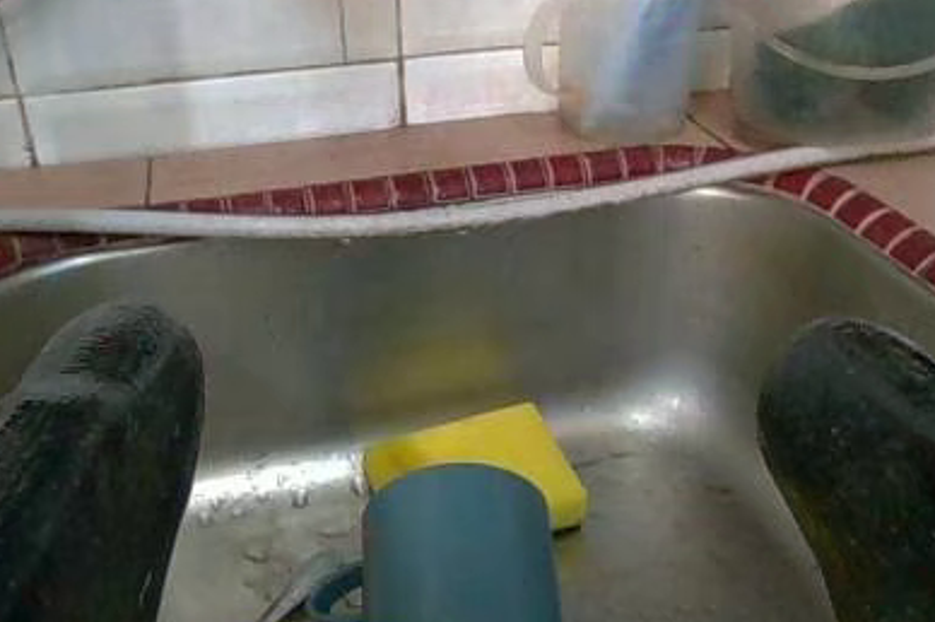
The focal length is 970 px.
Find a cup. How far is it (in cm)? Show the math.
Pixel: (625, 32)
Opposite edges: (525, 32), (692, 58)
Size in the image = √((692 − 525)² + (58 − 32)²) = 169 px
Actual size ≈ 8.7 cm
Distance from the camera = focal length × actual size ÷ size in the image = 970 × 8.7 ÷ 169 = 49.9 cm
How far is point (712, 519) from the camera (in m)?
0.47
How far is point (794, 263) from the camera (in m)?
0.44
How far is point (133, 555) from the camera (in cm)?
8.0
